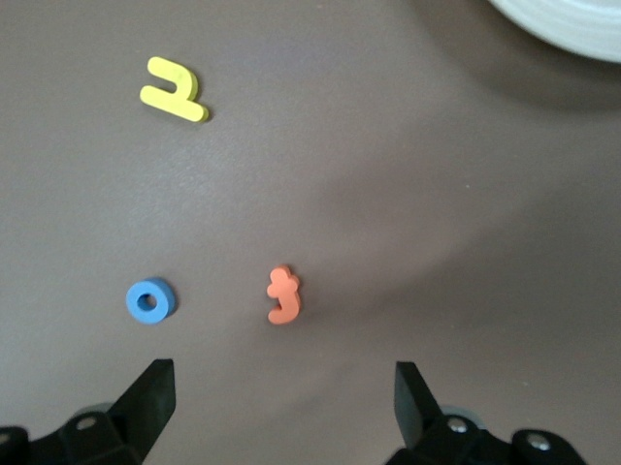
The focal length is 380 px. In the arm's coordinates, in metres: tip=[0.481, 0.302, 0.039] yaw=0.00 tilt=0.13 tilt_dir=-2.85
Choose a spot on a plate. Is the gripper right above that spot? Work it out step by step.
Plate: pixel (580, 26)
Going straight down, the gripper lands at: (303, 327)
Error right in the picture ≈ 0.123 m
Error up in the picture ≈ 0.146 m
Picture right, in the arm's axes = (cos(yaw), sin(yaw)) = (cos(0.00), sin(0.00)) = (1.000, 0.000)
Picture up, in the arm's axes = (-sin(yaw), cos(yaw)) = (0.000, 1.000)
Move = error right × picture right + error up × picture up = 0.123 × (1.000, 0.000) + 0.146 × (0.000, 1.000) = (0.123, 0.146) m
Target = tip + move = (0.481, 0.302) + (0.123, 0.146) = (0.604, 0.448) m
Distance to move = √(0.123² + 0.146²) = 0.191 m
Lined up (within 0.02 m)? 0.191 ≥ 0.02, so no
